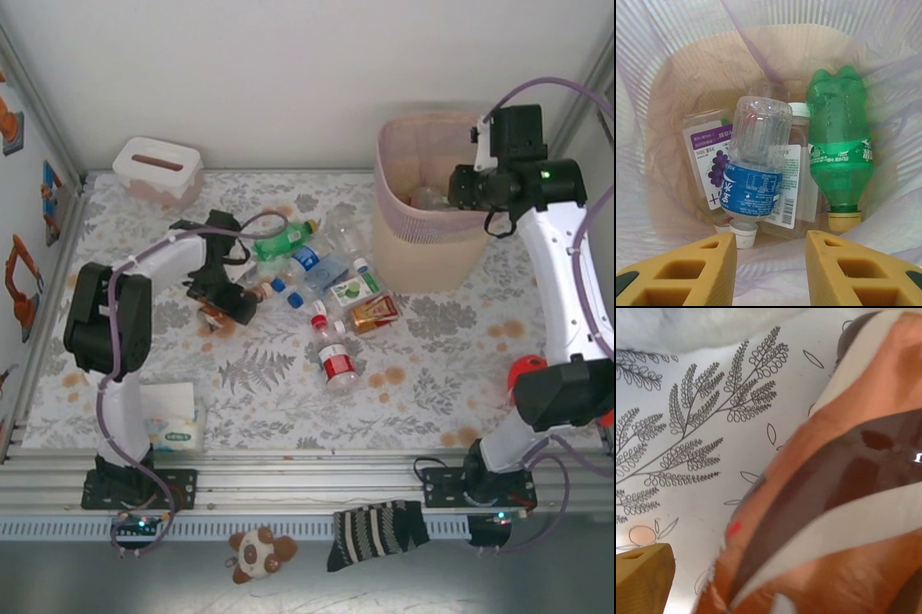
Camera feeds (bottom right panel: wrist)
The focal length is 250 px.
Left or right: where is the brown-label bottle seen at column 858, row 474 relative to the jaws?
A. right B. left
A
